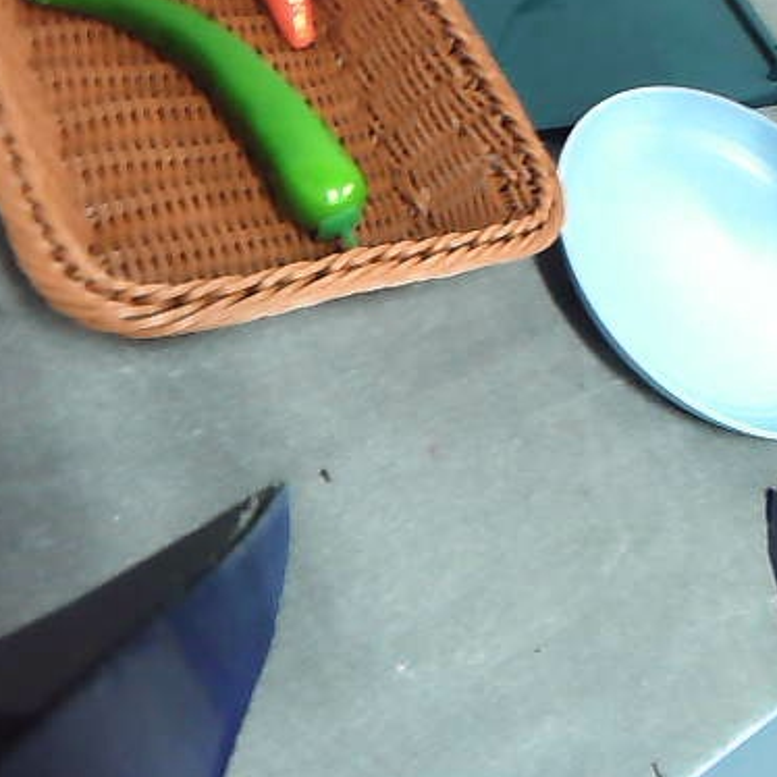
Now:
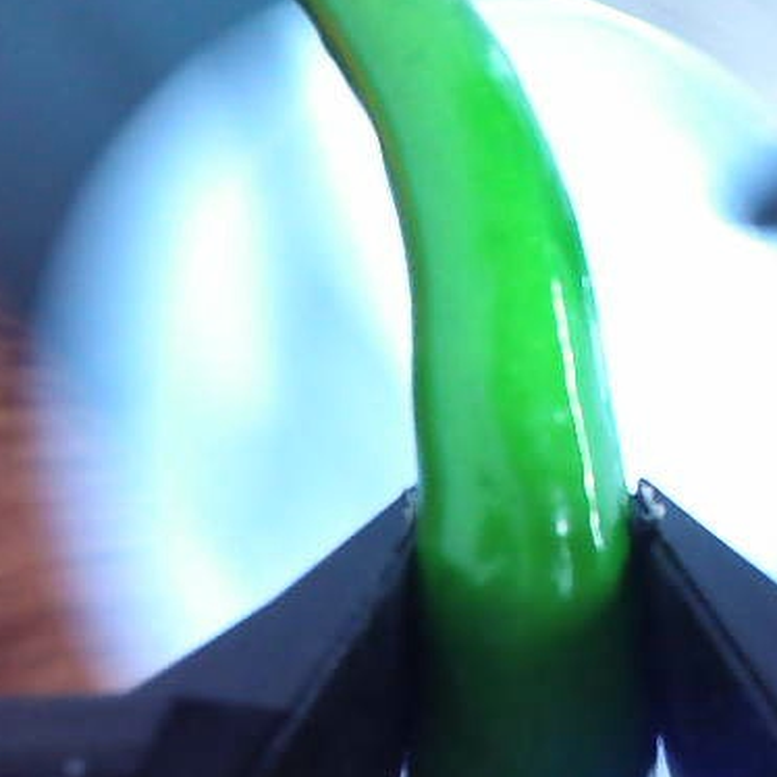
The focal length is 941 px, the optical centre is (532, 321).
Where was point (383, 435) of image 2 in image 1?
[677, 229]
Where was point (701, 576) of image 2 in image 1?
on the gripper
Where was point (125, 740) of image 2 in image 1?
on the gripper
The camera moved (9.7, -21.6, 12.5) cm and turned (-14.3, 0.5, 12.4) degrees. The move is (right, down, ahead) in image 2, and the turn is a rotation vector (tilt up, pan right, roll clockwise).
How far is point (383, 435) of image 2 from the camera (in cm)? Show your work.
Same point in image 1: (677, 229)
Lens distortion: small
Without the rotation = (677, 229) rotated by (14.3, -0.5, -12.4) degrees = (626, -48)
Parallax in y = -48 - 435 = -483 px
Pixels from centre = -48 - 321 = -369 px
Depth = (focal length * move down - pixels from centre * move ahead) / parallax = (941 * (-21.6) - (-369) * 12.5) / (-483) = (-20325.6 - (-4612.5)) / (-483) = -15713.1 / (-483) = 32.5 cm
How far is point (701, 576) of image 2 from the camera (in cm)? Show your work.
Same point in image 1: it moves with the camera, so can't triangulate
Depth by eye ≈ 10.2 cm
